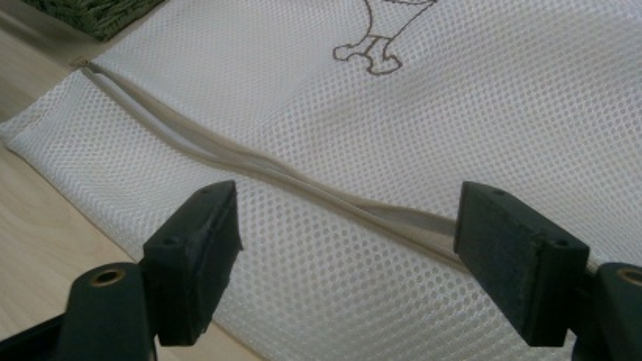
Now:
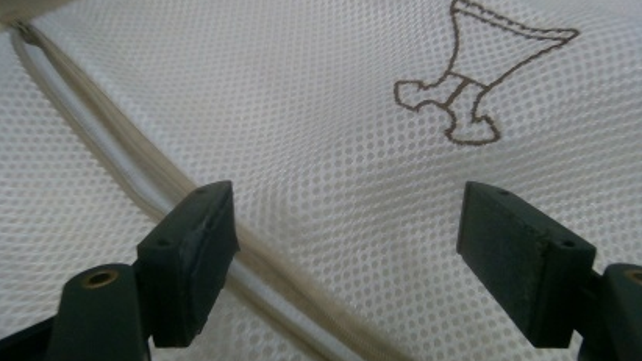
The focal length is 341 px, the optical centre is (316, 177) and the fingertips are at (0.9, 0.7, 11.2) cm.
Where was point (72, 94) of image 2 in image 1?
[127, 95]
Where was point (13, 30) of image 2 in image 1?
[82, 67]
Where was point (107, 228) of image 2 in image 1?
[162, 167]
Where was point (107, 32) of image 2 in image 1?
[141, 58]
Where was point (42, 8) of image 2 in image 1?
[97, 52]
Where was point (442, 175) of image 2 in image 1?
[370, 96]
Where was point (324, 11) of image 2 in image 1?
[284, 19]
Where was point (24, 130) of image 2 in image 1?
[102, 121]
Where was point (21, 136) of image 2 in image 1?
[100, 125]
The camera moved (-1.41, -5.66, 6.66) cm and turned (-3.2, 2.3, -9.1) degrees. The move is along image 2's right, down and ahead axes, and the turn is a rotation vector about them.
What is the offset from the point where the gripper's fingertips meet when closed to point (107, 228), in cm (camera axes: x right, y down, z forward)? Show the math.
Match in image 1: (162, 167)
Lens distortion: small
With the camera's turn undone = (162, 167) rotated by (3.2, -2.3, 9.1) degrees = (150, 122)
Disparity in y = 122 - 228 = -106 px
Pixels from centre = 122 - 177 = -55 px
Depth = (focal length * move down - pixels from centre * move ahead) / disparity = (341 * (-5.66) - (-55) * 6.66) / (-106) = (-1930.06 - (-366.3)) / (-106) = -1563.76 / (-106) = 14.8 cm
Right of the camera = (x - centre x) * depth / focal length = (107 - 316) * 14.8 / 341 = -9.1 cm
Down from the camera = (y - centre y) * depth / focal length = (228 - 177) * 14.8 / 341 = 2.2 cm
Offset = (right, down, depth) - fingertips = (-9.1, 2.2, 14.8) - (0.9, 0.7, 11.2) = (-10.0, 1.5, 3.6) cm
Between the fingers? no
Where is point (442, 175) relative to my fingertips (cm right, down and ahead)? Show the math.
Match in image 1: (370, 96)
Lens distortion: small
With the camera's turn undone = (370, 96) rotated by (3.2, -2.3, 9.1) degrees = (370, 85)
Disparity in y = 85 - 175 = -90 px
Pixels from centre = 85 - 177 = -92 px
Depth = (focal length * move down - pixels from centre * move ahead) / disparity = (341 * (-5.66) - (-92) * 6.66) / (-90) = (-1930.06 - (-612.72)) / (-90) = -1317.34 / (-90) = 14.6 cm
Right of the camera = (x - centre x) * depth / focal length = (442 - 316) * 14.6 / 341 = 5.4 cm
Down from the camera = (y - centre y) * depth / focal length = (175 - 177) * 14.6 / 341 = -0.1 cm
Offset = (right, down, depth) - fingertips = (5.4, -0.1, 14.6) - (0.9, 0.7, 11.2) = (4.5, -0.8, 3.4) cm
Between the fingers? no
